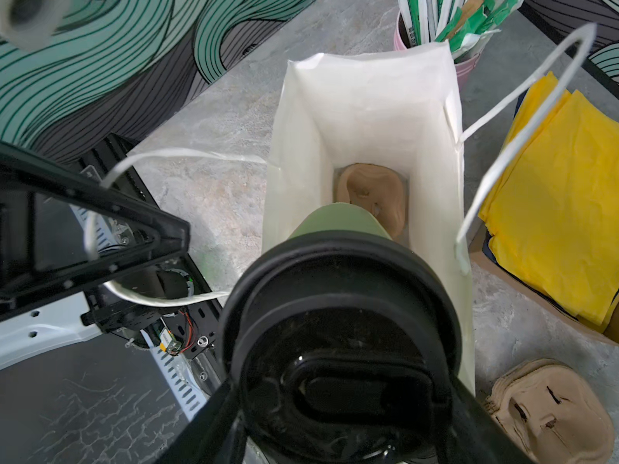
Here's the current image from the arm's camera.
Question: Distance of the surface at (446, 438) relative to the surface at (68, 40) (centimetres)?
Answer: 58.2

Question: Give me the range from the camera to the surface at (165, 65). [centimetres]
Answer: 49.9

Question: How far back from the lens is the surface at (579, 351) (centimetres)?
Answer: 33.3

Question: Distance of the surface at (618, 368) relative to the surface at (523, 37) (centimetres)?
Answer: 51.1

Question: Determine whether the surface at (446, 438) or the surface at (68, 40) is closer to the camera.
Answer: surface at (446, 438)

